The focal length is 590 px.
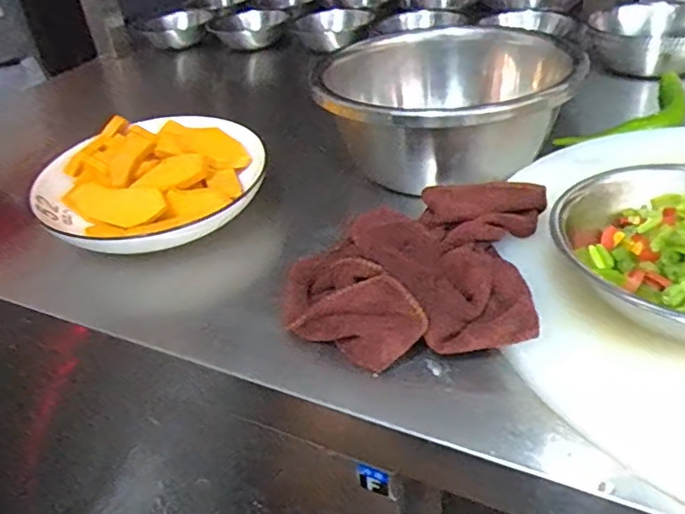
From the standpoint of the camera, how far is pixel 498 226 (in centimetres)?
36.6

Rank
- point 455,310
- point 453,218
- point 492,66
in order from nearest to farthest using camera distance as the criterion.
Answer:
point 455,310 → point 453,218 → point 492,66

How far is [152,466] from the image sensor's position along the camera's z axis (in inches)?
43.45

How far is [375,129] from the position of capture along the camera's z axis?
1.495 feet

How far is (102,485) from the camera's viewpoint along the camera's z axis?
107.7cm

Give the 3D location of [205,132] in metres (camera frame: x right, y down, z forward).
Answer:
(-0.120, -0.109, 0.515)

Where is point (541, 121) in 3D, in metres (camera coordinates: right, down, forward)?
(0.151, -0.102, 0.445)

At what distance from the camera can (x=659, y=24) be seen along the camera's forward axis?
2.124 feet

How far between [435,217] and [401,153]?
0.097 m

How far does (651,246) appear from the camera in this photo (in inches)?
12.48

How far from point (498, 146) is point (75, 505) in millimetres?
1014

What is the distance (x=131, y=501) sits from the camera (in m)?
1.095

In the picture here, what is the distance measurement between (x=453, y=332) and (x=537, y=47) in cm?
28.3

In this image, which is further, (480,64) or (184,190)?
(480,64)

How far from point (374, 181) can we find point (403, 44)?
0.131 m

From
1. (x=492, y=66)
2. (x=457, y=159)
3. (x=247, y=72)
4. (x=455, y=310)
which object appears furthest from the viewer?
(x=247, y=72)

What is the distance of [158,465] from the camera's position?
110.9cm

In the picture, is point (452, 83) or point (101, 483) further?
point (101, 483)

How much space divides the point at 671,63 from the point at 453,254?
42.2cm

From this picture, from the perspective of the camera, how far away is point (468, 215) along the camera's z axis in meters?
0.378

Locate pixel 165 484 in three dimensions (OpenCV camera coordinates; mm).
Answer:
(-336, 433, 1116)

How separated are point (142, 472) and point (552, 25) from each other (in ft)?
3.301

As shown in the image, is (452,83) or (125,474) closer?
(452,83)
